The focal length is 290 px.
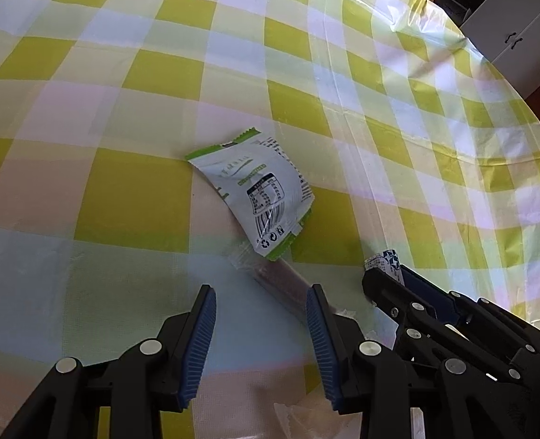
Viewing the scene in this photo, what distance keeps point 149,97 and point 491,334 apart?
259 millimetres

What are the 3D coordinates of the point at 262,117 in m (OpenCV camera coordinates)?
(-0.005, -0.076, 0.208)

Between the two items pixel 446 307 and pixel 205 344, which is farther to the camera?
pixel 446 307

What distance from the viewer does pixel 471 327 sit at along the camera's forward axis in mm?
136

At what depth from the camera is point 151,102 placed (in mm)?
168

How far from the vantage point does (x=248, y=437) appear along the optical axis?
0.342 ft

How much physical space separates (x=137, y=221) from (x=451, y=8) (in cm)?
305.4

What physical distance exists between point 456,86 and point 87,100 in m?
0.51

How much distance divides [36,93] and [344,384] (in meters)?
0.23

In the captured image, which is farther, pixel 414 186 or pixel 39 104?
pixel 414 186

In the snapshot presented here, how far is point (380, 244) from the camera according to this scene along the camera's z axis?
0.20m

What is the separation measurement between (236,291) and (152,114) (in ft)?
0.39

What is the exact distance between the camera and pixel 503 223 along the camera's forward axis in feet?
1.05

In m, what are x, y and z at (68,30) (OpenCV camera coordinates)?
(-0.167, -0.159, 0.159)

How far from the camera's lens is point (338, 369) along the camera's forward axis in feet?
0.24

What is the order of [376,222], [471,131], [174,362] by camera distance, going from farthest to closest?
1. [471,131]
2. [376,222]
3. [174,362]

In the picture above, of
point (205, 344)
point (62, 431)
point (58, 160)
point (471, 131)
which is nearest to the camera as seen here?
point (62, 431)

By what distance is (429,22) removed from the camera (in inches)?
14.58

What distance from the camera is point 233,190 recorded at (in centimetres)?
14.7

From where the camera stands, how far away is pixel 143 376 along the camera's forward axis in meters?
0.06

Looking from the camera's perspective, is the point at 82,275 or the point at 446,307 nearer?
the point at 82,275

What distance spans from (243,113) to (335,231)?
106 mm

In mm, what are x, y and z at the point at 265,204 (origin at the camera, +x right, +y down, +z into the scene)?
(-2, -7, 138)
